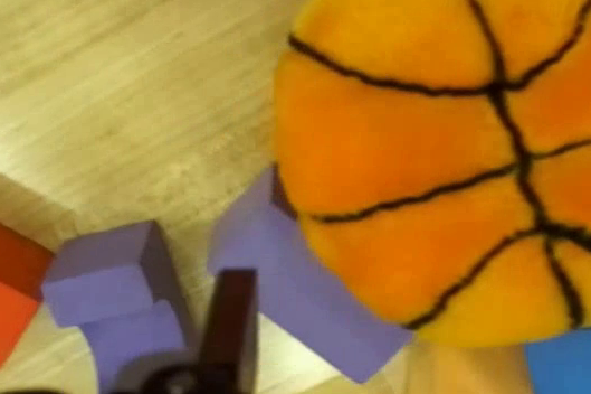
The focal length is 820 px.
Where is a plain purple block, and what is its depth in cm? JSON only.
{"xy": [310, 303], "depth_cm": 28.8}
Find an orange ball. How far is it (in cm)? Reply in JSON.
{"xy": [507, 121], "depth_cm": 20.7}
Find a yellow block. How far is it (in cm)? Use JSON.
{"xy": [468, 384], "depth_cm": 29.5}
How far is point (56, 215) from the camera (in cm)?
31.5
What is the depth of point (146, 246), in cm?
29.7
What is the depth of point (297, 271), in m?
0.283
